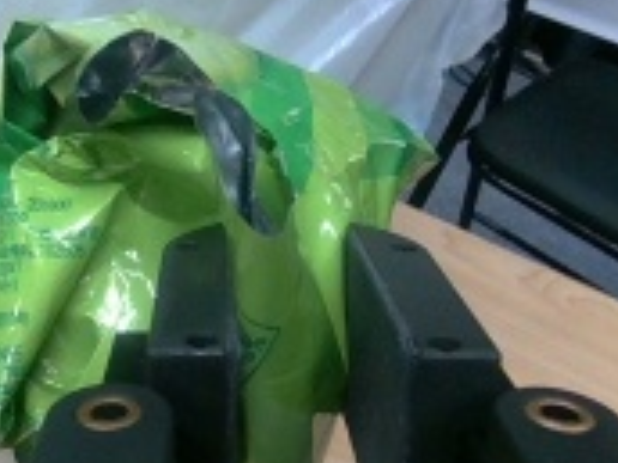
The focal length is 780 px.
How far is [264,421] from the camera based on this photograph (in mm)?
94

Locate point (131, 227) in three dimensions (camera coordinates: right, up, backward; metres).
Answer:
(-0.024, 0.000, -0.105)

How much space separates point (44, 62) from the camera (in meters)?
0.109

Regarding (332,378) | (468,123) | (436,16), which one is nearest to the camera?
(332,378)

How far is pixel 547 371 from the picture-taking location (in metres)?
0.422

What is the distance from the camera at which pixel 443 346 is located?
0.079 metres

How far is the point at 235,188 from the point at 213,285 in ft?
0.051

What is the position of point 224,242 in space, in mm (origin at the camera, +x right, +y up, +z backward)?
(-11, -1, -96)

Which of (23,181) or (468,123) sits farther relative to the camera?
(468,123)

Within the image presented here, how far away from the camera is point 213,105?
9.8cm

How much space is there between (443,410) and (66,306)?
0.051 meters

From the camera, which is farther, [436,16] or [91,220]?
[436,16]

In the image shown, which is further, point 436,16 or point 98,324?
point 436,16

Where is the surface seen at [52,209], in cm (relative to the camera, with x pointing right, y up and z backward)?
(-3.4, 0.3, -10.1)

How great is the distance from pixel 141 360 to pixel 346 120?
0.176 ft

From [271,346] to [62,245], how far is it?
2.9cm

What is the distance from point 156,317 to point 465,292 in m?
0.389

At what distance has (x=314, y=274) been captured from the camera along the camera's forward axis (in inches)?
3.83

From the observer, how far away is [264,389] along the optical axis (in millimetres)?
94

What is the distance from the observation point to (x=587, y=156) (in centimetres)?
94.7

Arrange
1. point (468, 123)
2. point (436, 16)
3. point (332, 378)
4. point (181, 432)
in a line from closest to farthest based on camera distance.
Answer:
point (181, 432) < point (332, 378) < point (436, 16) < point (468, 123)

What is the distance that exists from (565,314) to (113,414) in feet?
1.391

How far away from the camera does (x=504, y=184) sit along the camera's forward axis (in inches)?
36.62
